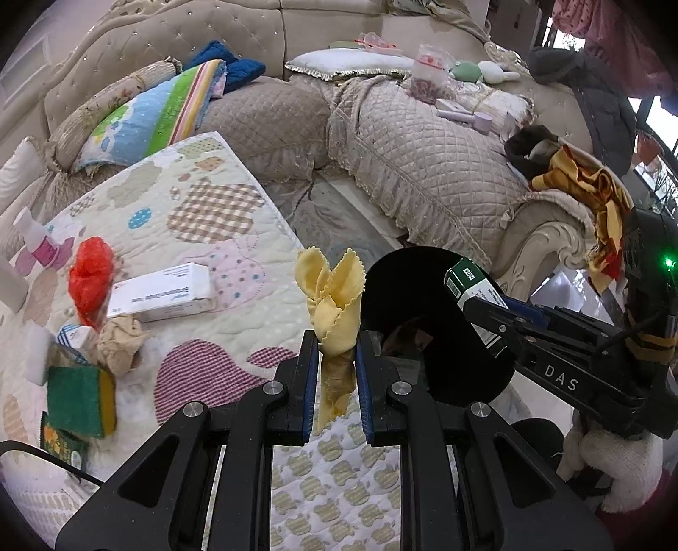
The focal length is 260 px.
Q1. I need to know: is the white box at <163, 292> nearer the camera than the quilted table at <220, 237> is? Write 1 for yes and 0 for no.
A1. 1

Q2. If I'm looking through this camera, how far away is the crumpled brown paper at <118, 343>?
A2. 148 mm.

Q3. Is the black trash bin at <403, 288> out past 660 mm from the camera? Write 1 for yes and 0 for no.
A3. 0

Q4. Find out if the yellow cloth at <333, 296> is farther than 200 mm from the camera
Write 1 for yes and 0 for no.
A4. 0

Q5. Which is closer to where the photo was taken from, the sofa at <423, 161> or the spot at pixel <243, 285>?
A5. The spot at pixel <243, 285>.

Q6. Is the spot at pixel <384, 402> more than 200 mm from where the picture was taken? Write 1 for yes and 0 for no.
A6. 0

